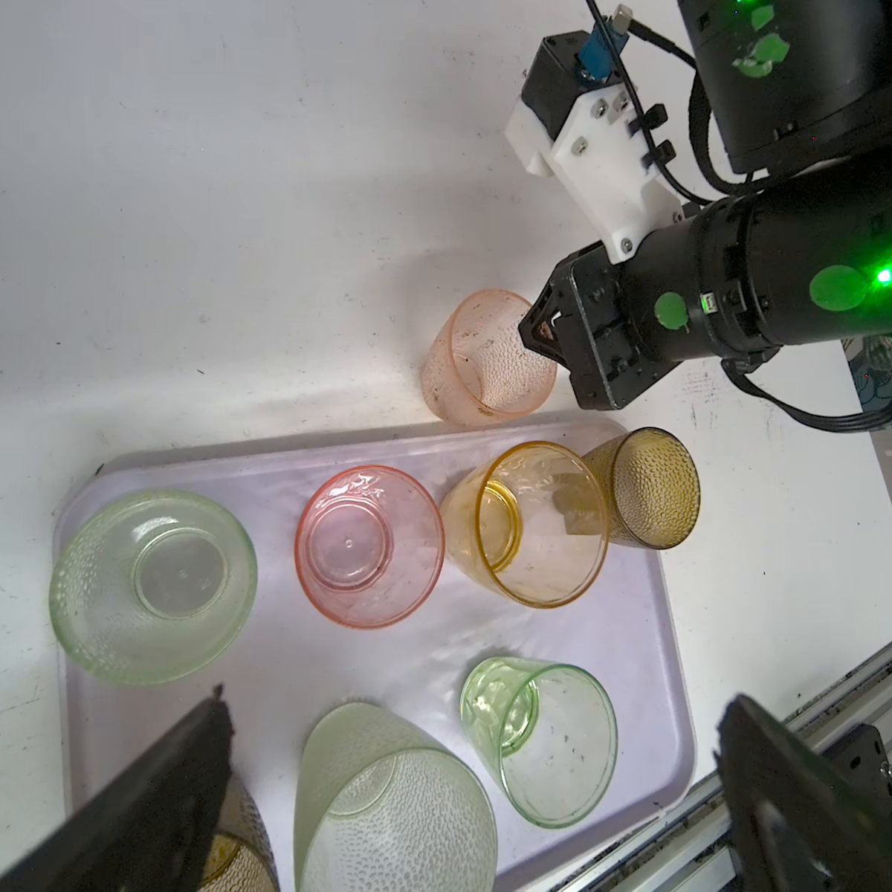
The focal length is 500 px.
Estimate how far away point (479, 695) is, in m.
0.299
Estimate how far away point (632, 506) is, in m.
0.310
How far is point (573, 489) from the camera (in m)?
0.303
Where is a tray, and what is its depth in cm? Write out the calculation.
Pixel: (299, 664)
Endpoints: (63, 706), (674, 640)
Apparent size = sqrt((674 - 63)**2 + (706 - 640)**2) = 615 px
Physical size ~ 38.9 cm
Depth = focal length * physical size / apparent size = 500 * 38.9 / 615 = 31.6 cm
